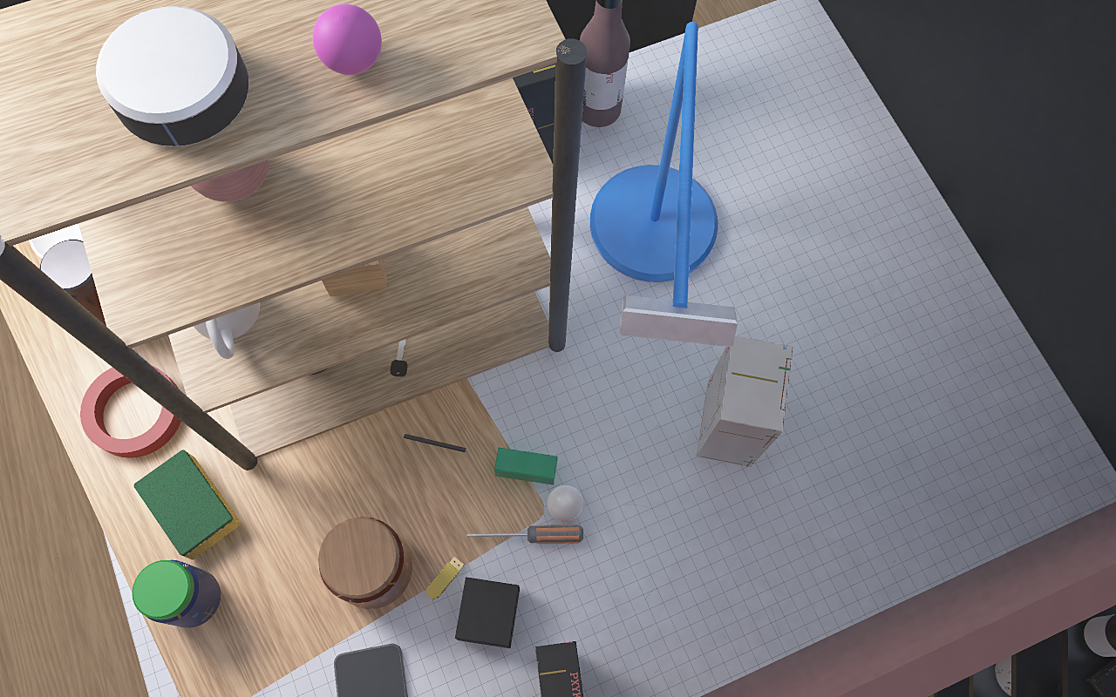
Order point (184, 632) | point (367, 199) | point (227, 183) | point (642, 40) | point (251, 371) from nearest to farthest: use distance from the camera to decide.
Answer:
point (227, 183) < point (367, 199) < point (251, 371) < point (184, 632) < point (642, 40)

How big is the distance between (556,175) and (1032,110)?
57.6cm

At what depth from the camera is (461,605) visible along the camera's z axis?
1.028m

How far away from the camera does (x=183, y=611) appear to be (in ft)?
3.222

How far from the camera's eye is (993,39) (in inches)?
41.43

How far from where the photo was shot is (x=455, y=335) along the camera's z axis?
1167 mm

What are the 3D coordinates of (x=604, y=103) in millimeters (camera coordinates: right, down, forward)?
(58, -308, 1226)

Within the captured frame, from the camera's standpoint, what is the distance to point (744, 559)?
3.578 feet

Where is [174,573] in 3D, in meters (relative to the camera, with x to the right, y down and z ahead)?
(-0.383, 0.225, 0.978)

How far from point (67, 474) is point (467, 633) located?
53.15 inches

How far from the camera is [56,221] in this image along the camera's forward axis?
0.596m

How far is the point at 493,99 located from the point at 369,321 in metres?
0.263

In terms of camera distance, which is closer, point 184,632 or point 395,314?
point 395,314

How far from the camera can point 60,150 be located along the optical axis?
61.2cm

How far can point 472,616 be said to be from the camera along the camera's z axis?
1.024 meters

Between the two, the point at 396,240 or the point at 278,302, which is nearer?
the point at 396,240

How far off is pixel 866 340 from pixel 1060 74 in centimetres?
35.8
